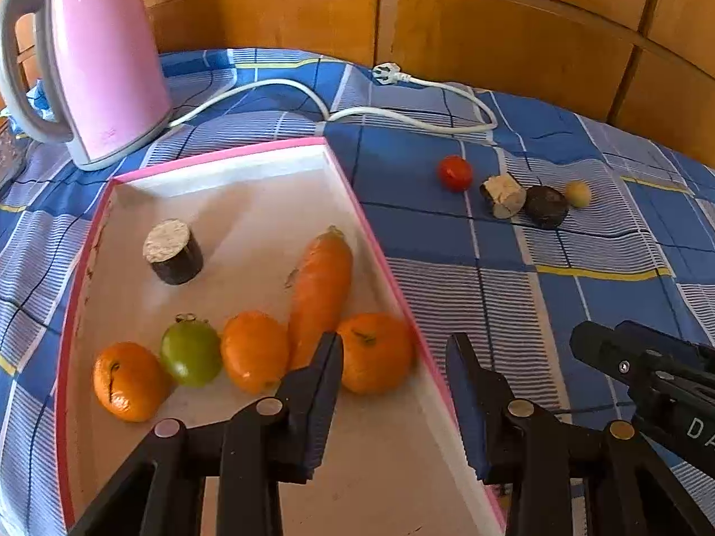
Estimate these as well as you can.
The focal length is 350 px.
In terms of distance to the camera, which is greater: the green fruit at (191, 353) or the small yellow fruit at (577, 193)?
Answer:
the small yellow fruit
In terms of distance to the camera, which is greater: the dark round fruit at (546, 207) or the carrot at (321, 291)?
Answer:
the dark round fruit
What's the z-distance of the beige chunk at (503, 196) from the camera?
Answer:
253 millimetres
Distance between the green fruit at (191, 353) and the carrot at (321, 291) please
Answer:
71 millimetres
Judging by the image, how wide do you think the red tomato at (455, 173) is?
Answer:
32 millimetres
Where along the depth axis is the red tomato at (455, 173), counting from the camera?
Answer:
273 millimetres
